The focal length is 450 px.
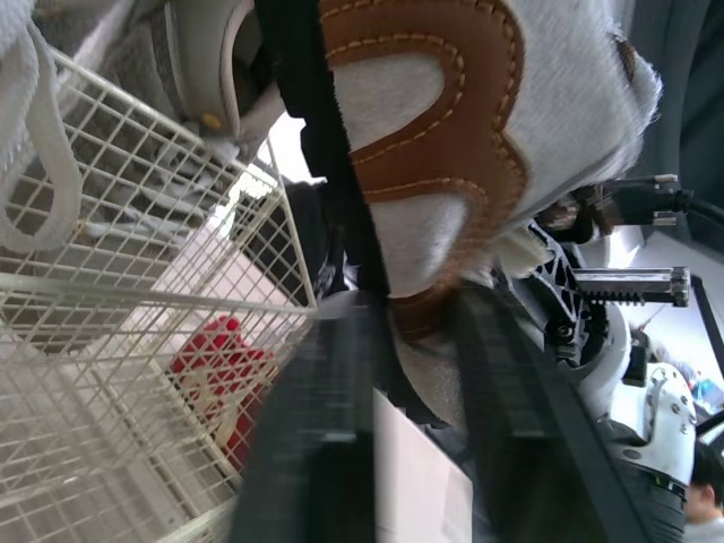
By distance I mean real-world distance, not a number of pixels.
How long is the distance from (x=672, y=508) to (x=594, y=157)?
22.3 centimetres

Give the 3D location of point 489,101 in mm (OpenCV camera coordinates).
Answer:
(19, -25, 68)

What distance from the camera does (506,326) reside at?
75mm

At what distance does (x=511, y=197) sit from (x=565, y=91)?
0.018 m

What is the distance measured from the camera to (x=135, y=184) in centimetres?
22.2

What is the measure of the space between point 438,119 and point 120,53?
173mm

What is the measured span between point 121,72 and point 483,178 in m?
0.183

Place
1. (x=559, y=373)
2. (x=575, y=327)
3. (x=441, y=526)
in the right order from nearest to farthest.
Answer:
(x=559, y=373)
(x=575, y=327)
(x=441, y=526)

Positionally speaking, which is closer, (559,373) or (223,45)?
(559,373)

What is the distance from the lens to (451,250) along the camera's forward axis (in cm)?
8.3

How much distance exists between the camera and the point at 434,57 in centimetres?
6.7

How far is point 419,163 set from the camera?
7.5cm

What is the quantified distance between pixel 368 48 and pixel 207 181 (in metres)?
0.197

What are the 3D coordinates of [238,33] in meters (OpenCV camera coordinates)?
(-0.057, -0.105, 0.205)

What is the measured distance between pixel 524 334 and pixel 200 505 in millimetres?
294

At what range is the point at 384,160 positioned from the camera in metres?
0.075

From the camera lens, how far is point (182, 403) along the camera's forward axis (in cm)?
35.4

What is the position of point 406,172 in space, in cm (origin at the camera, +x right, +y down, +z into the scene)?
(0.7, -1.5, 7.6)

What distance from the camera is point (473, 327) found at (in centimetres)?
7.6

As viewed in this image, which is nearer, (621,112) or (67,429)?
(621,112)

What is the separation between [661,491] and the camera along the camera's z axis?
21.6 cm

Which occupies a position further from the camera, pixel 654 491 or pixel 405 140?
pixel 654 491

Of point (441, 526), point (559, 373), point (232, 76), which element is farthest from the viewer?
point (441, 526)
